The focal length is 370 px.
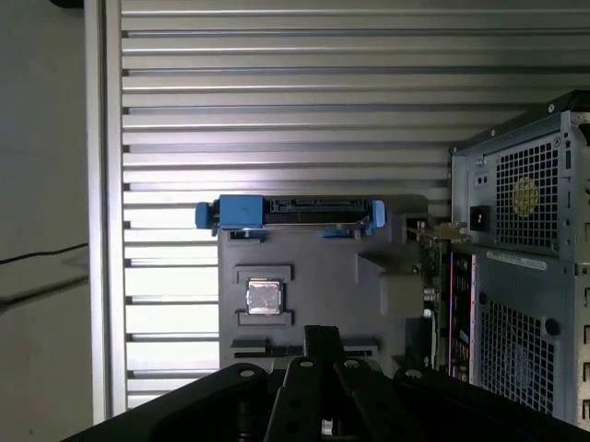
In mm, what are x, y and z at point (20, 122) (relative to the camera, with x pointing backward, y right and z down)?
(-1161, -887, -334)

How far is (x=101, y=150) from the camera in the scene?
376mm

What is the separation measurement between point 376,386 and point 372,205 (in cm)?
13.5

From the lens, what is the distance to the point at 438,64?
0.378m

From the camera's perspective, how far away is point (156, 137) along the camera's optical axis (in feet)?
1.237

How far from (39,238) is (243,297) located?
1.113 metres

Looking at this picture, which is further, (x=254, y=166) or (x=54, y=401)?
(x=54, y=401)

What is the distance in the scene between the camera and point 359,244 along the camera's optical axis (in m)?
0.372

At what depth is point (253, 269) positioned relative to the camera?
36.2 cm

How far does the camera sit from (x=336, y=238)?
1.213 feet

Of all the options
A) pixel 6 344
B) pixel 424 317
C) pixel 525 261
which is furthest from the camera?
pixel 6 344

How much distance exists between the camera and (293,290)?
0.371 metres

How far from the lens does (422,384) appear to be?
0.335ft

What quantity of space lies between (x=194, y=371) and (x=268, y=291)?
0.121 metres

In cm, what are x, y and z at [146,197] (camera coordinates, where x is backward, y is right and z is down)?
(-37.7, -15.6, -2.9)

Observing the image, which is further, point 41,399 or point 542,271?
point 41,399

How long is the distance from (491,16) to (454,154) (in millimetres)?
155
